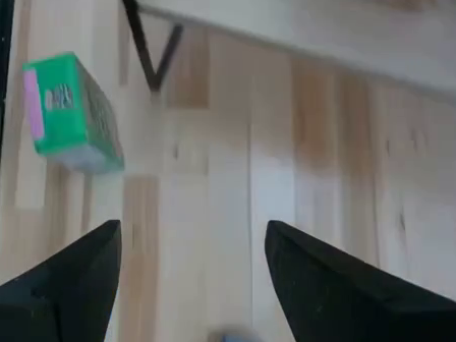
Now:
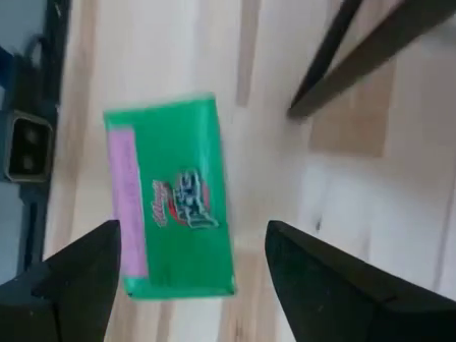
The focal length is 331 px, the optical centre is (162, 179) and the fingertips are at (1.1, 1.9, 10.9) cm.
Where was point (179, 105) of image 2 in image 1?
[58, 57]
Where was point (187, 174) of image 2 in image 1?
[61, 85]
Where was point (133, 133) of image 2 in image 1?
[36, 72]
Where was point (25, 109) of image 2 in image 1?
out of view
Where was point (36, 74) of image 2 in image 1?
out of view
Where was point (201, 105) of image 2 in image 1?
[68, 58]
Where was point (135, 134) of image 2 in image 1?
[37, 73]
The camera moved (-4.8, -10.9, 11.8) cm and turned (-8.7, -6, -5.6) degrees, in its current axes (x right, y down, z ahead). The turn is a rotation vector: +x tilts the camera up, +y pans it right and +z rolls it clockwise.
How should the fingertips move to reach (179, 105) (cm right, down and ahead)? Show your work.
In image 1: (58, 57)
Lens distortion: small
Corrected for the turn = (58, 57) rotated by (8.7, 6, 5.6) degrees = (104, -8)
Disparity in y = -8 - 105 = -113 px
Pixels from centre = -8 - 179 = -187 px
Depth = (focal length · move down - pixels from centre · move ahead) / disparity = (331 · (-10.9) - (-187) · 11.8) / (-113) = (-3607.9 - (-2206.6)) / (-113) = -1401.3 / (-113) = 12.4 cm
Right of the camera = (x - centre x) · depth / focal length = (179 - 162) · 12.4 / 331 = 0.6 cm
Down from the camera = (y - centre y) · depth / focal length = (105 - 179) · 12.4 / 331 = -2.8 cm
From the fingertips = (right, down, depth) - fingertips = (0.6, -2.8, 12.4) - (1.1, 1.9, 10.9) = (-0.5, -4.7, 1.5) cm
Between the fingers? no
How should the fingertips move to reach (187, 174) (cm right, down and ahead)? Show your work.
In image 1: (61, 85)
Lens distortion: small
Corrected for the turn = (61, 85) rotated by (8.7, 6, 5.6) degrees = (105, 23)
Disparity in y = 23 - 174 = -151 px
Pixels from centre = 23 - 179 = -156 px
Depth = (focal length · move down - pixels from centre · move ahead) / disparity = (331 · (-10.9) - (-156) · 11.8) / (-151) = (-3607.9 - (-1840.8)) / (-151) = -1767.1 / (-151) = 11.7 cm
Right of the camera = (x - centre x) · depth / focal length = (187 - 162) · 11.7 / 331 = 0.9 cm
Down from the camera = (y - centre y) · depth / focal length = (174 - 179) · 11.7 / 331 = -0.2 cm
From the fingertips = (right, down, depth) - fingertips = (0.9, -0.2, 11.7) - (1.1, 1.9, 10.9) = (-0.2, -2.1, 0.8) cm
Between the fingers? maybe
